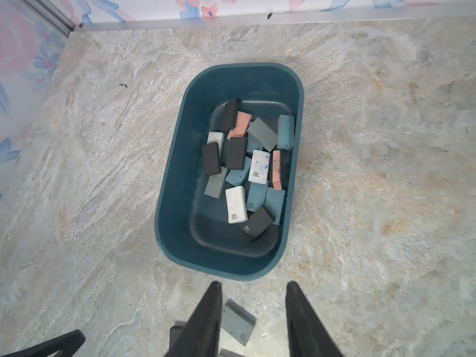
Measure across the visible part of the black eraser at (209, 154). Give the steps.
Physical span ≈ 4.5 cm
Opposite edges: (208, 143), (212, 174)
Span in pixels = √((212 − 208)² + (174 − 143)²) = 31 px
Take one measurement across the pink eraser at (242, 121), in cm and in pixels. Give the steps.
Physical span ≈ 3.8 cm
Opposite edges: (235, 136), (246, 113)
Span in pixels = √((246 − 235)² + (136 − 113)²) = 25 px
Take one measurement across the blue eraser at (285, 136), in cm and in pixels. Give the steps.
Physical span ≈ 4.8 cm
Opposite edges: (285, 149), (286, 115)
Span in pixels = √((286 − 285)² + (149 − 115)²) = 34 px
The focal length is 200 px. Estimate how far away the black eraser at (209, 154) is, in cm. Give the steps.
Depth = focal length × physical span / span in pixels = 200 × 4.5 / 31 = 29.0 cm
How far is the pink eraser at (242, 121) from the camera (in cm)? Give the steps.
Depth = focal length × physical span / span in pixels = 200 × 3.8 / 25 = 30.4 cm
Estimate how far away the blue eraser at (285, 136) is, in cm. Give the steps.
Depth = focal length × physical span / span in pixels = 200 × 4.8 / 34 = 28.2 cm
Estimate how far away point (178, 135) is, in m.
0.269
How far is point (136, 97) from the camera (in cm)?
39.0
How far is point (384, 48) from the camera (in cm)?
29.1
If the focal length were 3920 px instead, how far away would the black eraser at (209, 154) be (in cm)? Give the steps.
Depth = focal length × physical span / span in pixels = 3920 × 4.5 / 31 = 569.0 cm
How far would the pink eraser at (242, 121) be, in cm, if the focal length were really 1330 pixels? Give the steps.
Depth = focal length × physical span / span in pixels = 1330 × 3.8 / 25 = 202.2 cm
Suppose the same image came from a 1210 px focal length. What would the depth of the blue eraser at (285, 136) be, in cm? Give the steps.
Depth = focal length × physical span / span in pixels = 1210 × 4.8 / 34 = 170.8 cm
